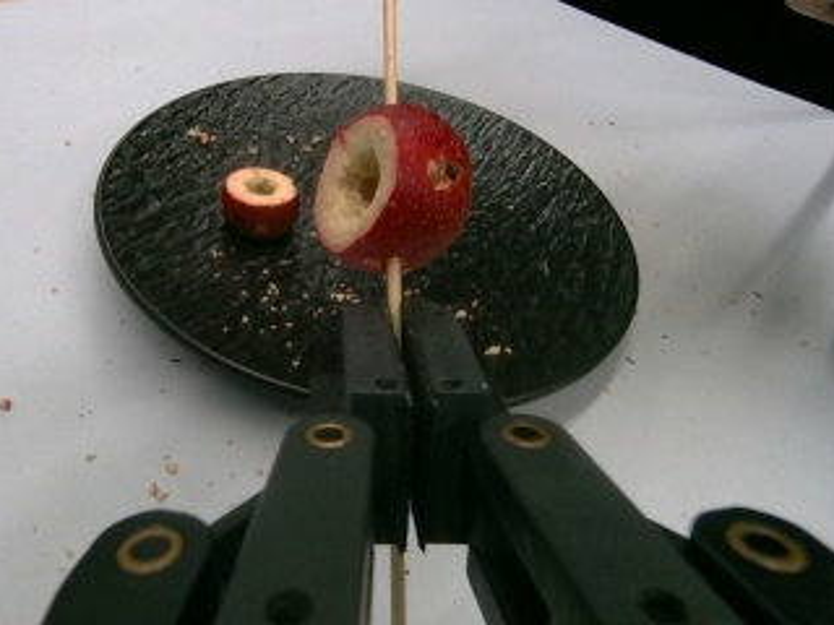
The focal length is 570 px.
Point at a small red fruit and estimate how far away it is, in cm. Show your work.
Position in the image: (392, 204)
Edges: (392, 105), (392, 256)
Span in the image = 256 - 105 = 151 px
True span ~ 2.2 cm
Depth = focal length * true span / span in the image = 570 * 2.2 / 151 = 8.3 cm
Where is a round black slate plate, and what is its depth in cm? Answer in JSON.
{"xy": [532, 279], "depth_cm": 21.7}
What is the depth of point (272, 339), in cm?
17.3
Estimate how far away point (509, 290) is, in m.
0.213
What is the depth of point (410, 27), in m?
0.425
